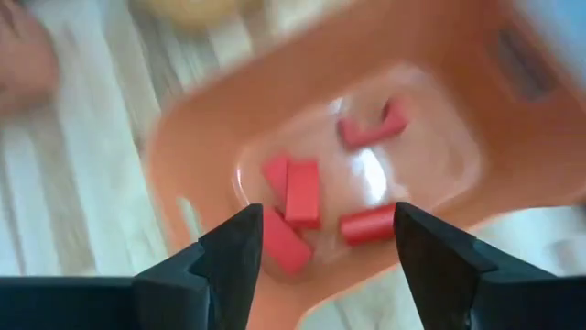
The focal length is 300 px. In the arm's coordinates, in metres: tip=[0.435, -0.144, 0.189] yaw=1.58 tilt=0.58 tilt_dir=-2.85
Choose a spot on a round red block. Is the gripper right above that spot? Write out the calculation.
Round red block: at (364, 225)
Where the gripper would land: (339, 222)
Gap right in the picture ≈ 0.021 m
Gap up in the picture ≈ -0.002 m
Picture right, in the arm's axes = (cos(yaw), sin(yaw)) = (cos(1.58), sin(1.58)) = (-0.009, 1.000)
Picture up, in the arm's axes = (-sin(yaw), cos(yaw)) = (-1.000, -0.009)
Move = gap right * picture right + gap up * picture up = 0.021 * (-0.009, 1.000) + (-0.002) * (-1.000, -0.009) = (0.002, 0.021) m
Goal = tip + move = (0.435, -0.144) + (0.002, 0.021) = (0.437, -0.123) m
Distance to move = sqrt(0.002^2 + 0.021^2) = 0.021 m
Lined up (within 0.02 m)? 0.021 >= 0.02, so no
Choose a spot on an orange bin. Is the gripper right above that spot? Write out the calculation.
Orange bin: at (485, 159)
Where the gripper would land: (339, 222)
Gap right in the picture ≈ 0.133 m
Gap up in the picture ≈ 0.057 m
Picture right, in the arm's axes = (cos(yaw), sin(yaw)) = (cos(1.58), sin(1.58)) = (-0.009, 1.000)
Picture up, in the arm's axes = (-sin(yaw), cos(yaw)) = (-1.000, -0.009)
Move = gap right * picture right + gap up * picture up = 0.133 * (-0.009, 1.000) + 0.057 * (-1.000, -0.009) = (-0.058, 0.132) m
Goal = tip + move = (0.435, -0.144) + (-0.058, 0.132) = (0.377, -0.012) m
Distance to move = sqrt((-0.058)^2 + 0.132^2) = 0.144 m
Lined up (within 0.02 m)? 0.144 >= 0.02, so no
